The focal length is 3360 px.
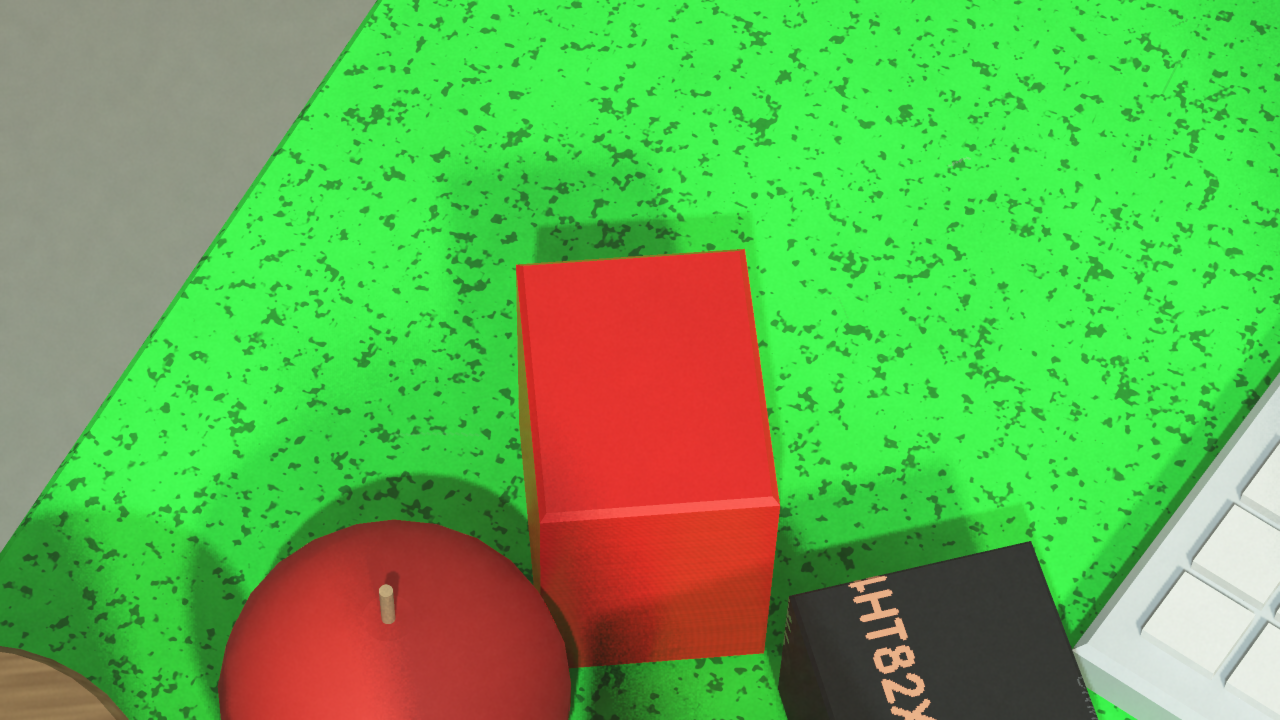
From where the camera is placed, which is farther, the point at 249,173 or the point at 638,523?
the point at 249,173

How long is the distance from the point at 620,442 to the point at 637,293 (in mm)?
33

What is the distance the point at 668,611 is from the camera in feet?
2.12

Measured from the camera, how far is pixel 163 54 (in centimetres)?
184.2

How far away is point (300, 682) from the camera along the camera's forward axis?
0.60 metres

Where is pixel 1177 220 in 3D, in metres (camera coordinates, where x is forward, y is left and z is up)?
(0.725, -0.116, 0.030)

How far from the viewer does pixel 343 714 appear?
1.954ft

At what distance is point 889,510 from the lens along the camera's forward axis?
2.247 ft

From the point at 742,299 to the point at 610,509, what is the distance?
52 mm

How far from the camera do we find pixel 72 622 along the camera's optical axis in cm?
66.7

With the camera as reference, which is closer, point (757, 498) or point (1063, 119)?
point (757, 498)

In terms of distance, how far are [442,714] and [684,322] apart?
0.09m

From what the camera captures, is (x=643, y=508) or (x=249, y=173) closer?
(x=643, y=508)

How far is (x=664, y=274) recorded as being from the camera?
0.64 metres

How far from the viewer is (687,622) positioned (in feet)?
2.14

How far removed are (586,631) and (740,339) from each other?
2.58 inches

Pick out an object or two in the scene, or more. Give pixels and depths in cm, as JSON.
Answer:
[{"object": "block", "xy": [647, 455], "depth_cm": 62.0}]

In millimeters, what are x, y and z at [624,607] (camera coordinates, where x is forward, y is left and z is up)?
(643, 3, -47)
